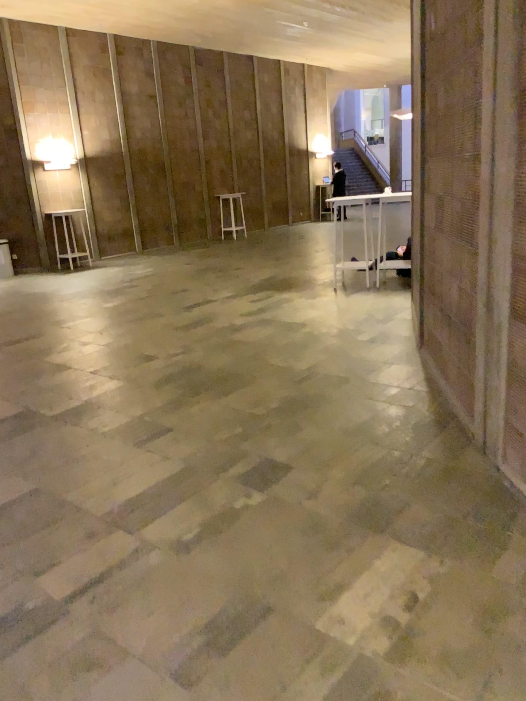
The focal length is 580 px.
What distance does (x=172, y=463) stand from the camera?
3.31 m

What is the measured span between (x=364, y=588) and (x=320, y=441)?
1.29 meters

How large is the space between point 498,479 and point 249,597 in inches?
55.3

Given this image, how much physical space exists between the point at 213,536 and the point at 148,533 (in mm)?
308

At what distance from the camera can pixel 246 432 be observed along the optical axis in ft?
11.9

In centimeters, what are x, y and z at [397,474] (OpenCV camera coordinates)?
(70, 68, 301)

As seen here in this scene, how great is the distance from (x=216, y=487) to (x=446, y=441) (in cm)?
134

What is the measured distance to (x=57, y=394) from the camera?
4.53 m

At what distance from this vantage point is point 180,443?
3.55 meters

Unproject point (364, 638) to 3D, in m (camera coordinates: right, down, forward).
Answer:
(0.35, 1.00, 1.97)

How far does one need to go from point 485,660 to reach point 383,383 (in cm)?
252

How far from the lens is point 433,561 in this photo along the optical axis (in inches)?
91.4

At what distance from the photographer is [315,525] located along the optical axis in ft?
8.60

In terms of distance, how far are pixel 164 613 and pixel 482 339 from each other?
1.97 metres

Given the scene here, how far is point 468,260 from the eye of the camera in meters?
3.28

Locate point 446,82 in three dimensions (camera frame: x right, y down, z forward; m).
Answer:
(1.07, -1.51, 3.38)

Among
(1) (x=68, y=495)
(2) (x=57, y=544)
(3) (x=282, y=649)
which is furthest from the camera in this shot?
(1) (x=68, y=495)

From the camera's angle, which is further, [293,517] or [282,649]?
[293,517]

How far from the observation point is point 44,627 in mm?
2133

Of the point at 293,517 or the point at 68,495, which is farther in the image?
the point at 68,495

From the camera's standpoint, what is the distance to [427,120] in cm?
363

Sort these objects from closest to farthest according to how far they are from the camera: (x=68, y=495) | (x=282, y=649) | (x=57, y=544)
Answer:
(x=282, y=649) → (x=57, y=544) → (x=68, y=495)
